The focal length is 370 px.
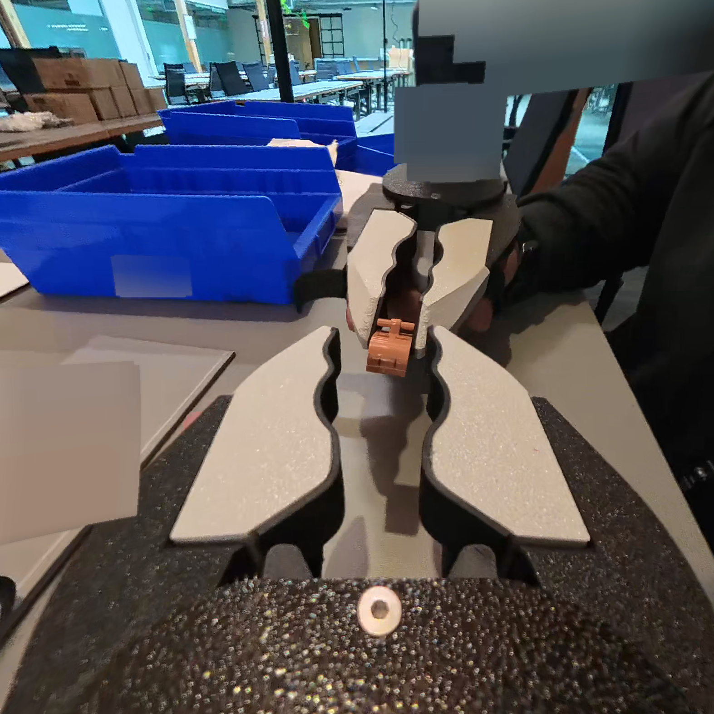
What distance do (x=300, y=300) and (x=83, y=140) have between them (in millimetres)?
2144

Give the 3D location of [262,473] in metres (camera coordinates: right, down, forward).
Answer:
(-0.019, 0.023, 0.074)

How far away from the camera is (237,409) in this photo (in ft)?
0.30

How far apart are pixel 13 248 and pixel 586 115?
615.9 centimetres

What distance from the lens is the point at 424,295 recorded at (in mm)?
160

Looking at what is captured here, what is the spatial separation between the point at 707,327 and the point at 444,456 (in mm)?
222

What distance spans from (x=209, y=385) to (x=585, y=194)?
374 millimetres

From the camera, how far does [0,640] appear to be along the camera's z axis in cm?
15.9

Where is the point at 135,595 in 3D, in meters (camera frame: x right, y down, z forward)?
(-0.032, 0.035, 0.056)

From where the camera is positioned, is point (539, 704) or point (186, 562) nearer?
point (539, 704)

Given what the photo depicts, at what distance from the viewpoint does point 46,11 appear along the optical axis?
5.26 meters

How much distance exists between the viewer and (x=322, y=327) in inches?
4.85

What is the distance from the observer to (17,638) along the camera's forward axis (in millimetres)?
160

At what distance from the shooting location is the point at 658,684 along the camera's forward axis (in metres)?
0.04

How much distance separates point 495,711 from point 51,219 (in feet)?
1.41

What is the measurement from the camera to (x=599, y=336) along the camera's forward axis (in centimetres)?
29.9

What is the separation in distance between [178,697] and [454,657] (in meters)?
0.03

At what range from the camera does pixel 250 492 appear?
0.07m

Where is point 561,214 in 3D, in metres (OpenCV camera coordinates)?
(0.191, -0.132, 0.328)
